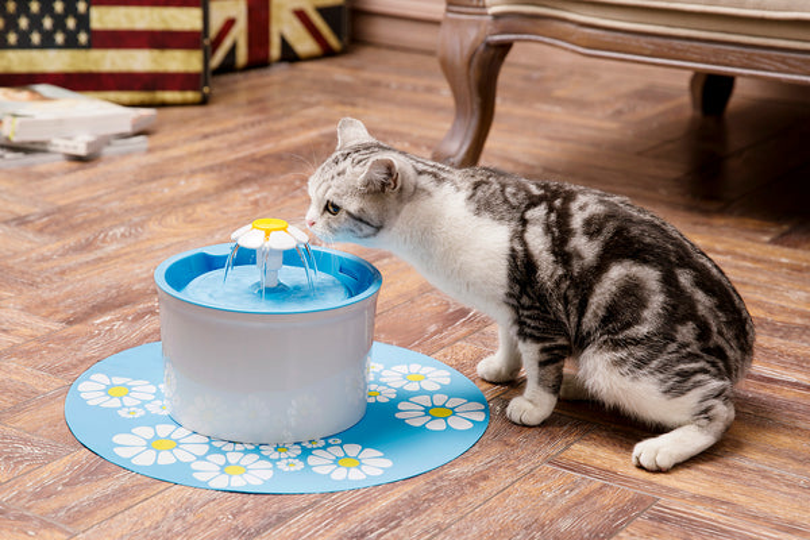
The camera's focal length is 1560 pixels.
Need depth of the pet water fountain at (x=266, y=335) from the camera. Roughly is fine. approximately 4 feet
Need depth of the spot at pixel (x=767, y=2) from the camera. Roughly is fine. approximately 6 feet
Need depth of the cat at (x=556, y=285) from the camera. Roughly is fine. approximately 4 feet
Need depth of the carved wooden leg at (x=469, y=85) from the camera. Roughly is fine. approximately 7 feet
